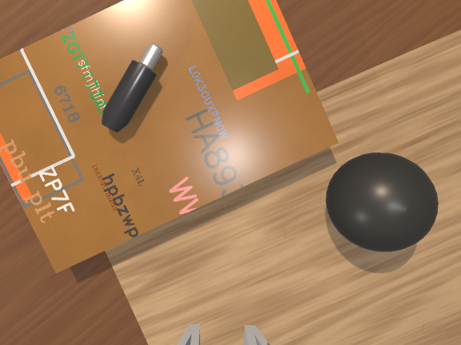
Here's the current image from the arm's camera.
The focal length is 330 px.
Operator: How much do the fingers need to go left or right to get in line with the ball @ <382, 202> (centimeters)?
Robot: 8 to the right
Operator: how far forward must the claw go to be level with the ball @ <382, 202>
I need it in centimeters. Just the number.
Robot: 6
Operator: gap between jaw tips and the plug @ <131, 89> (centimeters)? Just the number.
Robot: 13
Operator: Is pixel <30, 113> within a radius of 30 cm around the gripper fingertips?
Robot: Yes.
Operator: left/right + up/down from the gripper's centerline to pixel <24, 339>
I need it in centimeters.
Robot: 13 to the left, 7 down
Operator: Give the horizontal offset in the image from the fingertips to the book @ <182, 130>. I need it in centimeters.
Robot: 2 to the left
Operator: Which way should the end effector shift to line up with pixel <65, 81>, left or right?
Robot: left
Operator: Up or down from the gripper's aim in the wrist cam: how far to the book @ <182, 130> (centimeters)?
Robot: 7 up
